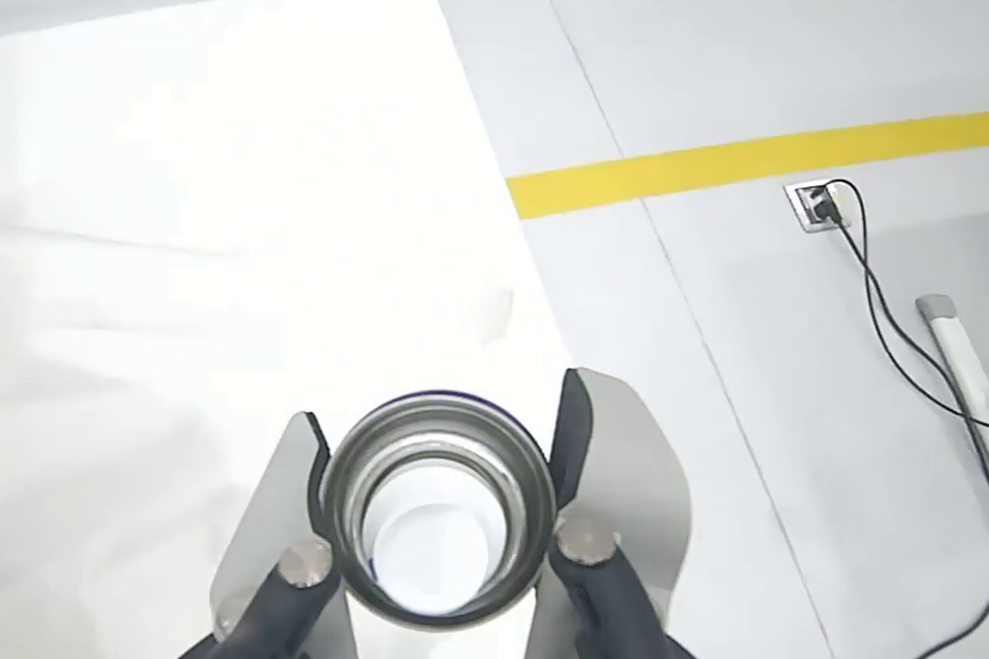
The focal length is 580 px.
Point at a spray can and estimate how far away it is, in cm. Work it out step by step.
Position in the image: (531, 527)
Edges: (381, 406), (499, 613)
Size in pixels = √((499 − 381)² + (613 − 406)²) = 238 px
Physical size ≈ 3.9 cm
Depth = focal length × physical size ÷ size in pixels = 580 × 3.9 ÷ 238 = 9.5 cm
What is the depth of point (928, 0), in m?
1.41
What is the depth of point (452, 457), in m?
0.10
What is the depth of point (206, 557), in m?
0.27
